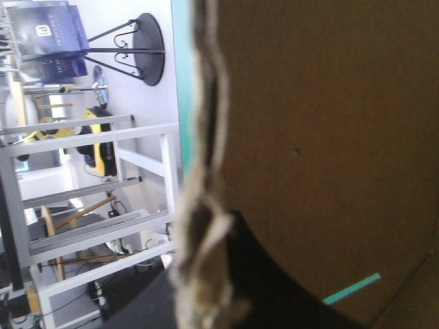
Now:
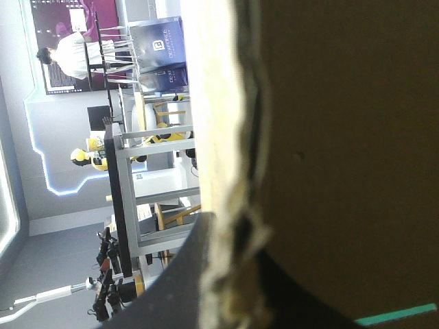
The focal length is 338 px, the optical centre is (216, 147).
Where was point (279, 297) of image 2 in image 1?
on the gripper
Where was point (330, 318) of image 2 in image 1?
on the gripper
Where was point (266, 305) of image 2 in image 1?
on the gripper
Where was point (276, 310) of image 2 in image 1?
on the gripper
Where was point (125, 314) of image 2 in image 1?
on the gripper
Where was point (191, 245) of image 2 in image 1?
on the gripper
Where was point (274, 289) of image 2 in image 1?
on the gripper
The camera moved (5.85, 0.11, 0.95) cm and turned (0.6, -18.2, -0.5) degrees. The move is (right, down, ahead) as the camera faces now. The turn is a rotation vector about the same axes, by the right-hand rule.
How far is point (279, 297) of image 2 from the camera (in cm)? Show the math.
Match in image 1: it moves with the camera, so can't triangulate
Estimated depth ≈ 6.8 cm
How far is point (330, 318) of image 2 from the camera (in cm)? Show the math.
Match in image 1: it moves with the camera, so can't triangulate
Estimated depth ≈ 5.9 cm
